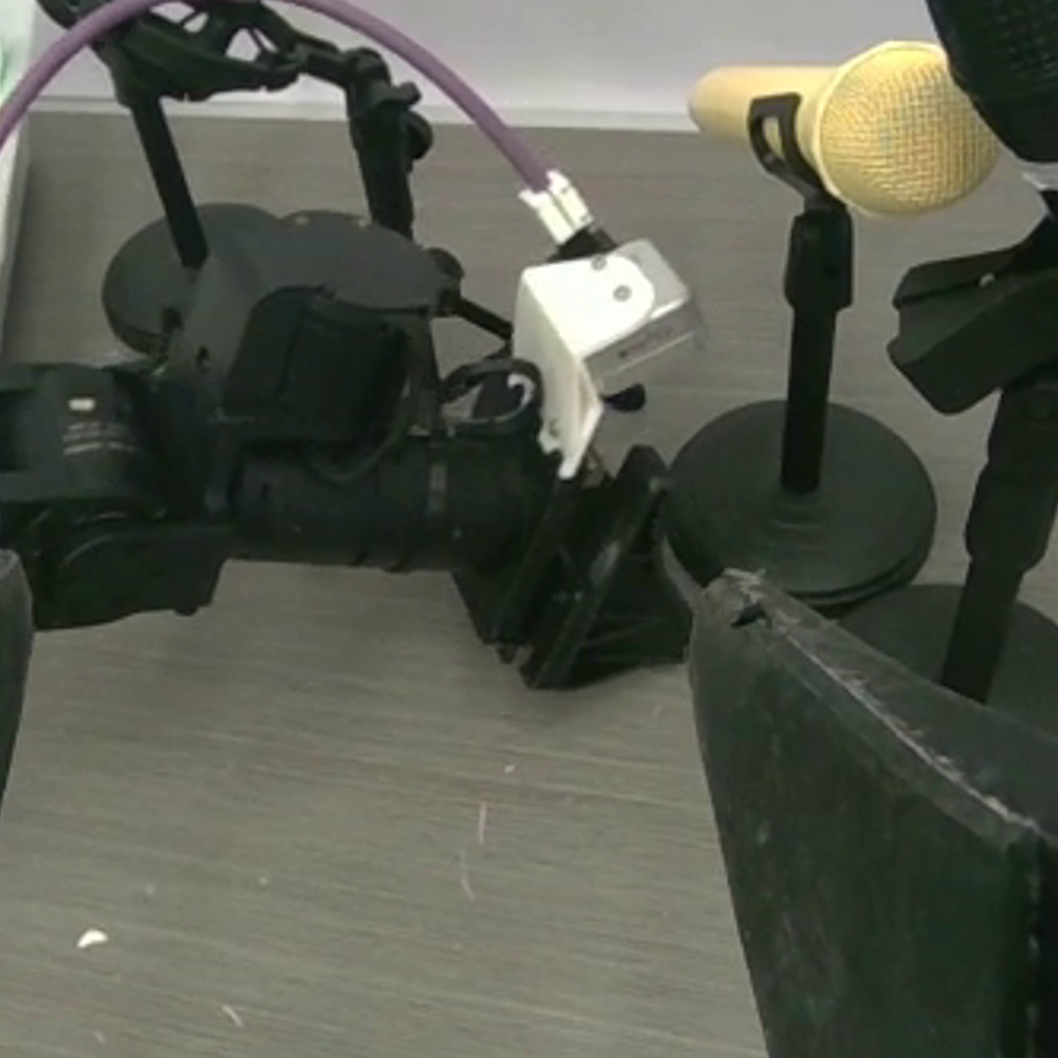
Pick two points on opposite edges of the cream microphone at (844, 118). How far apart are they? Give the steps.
Physical size ≈ 4.0 cm
Opposite edges: (836, 66), (858, 208)
Size in pixels = √((858 − 836)² + (208 − 66)²) = 144 px
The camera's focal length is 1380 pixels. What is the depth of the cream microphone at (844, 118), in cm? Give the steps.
Distance = focal length × physical size / size in pixels = 1380 × 4.0 / 144 = 38.3 cm
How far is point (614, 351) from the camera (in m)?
0.444
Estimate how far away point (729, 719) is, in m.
0.131
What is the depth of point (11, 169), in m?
0.697
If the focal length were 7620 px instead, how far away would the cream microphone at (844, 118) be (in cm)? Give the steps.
Distance = focal length × physical size / size in pixels = 7620 × 4.0 / 144 = 211.7 cm
